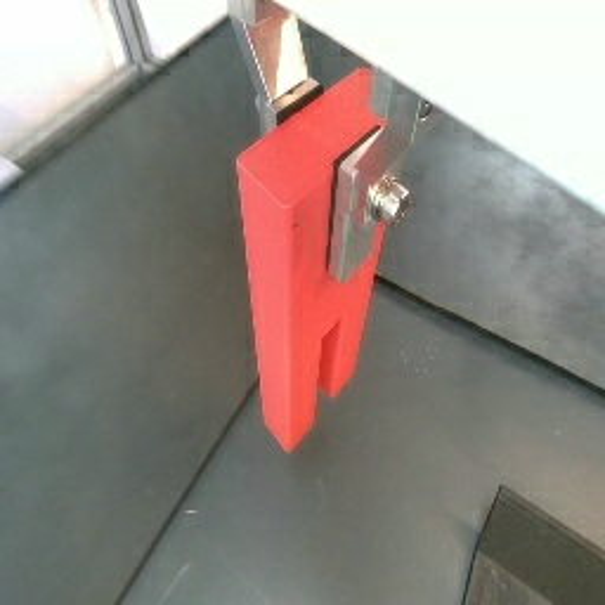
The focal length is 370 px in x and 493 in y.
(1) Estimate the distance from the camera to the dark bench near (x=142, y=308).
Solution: The camera is 29.6 cm from the dark bench near (x=142, y=308).
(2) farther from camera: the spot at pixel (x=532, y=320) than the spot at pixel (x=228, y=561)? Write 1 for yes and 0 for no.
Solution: 1
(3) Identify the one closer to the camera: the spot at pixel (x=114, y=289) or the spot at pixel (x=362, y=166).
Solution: The spot at pixel (x=362, y=166).
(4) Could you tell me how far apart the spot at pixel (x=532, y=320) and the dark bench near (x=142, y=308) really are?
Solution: I get 34.0 cm.
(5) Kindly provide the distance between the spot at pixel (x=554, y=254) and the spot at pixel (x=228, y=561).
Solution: approx 33.9 cm
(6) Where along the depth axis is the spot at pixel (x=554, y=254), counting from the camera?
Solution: I'd say 32.7 cm.
